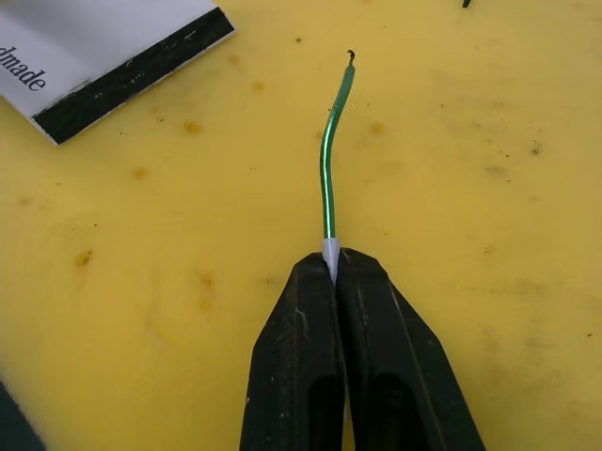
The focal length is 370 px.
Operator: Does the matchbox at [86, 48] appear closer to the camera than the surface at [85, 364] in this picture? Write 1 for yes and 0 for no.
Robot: 0
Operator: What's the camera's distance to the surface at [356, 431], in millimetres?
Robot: 67 millimetres.
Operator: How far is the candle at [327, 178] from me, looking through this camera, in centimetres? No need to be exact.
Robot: 11 centimetres.
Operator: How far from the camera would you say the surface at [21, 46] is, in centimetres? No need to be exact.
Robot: 13 centimetres.
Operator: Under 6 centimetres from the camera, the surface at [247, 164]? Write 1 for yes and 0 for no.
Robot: 0
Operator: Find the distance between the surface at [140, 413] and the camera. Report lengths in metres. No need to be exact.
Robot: 0.08 metres.
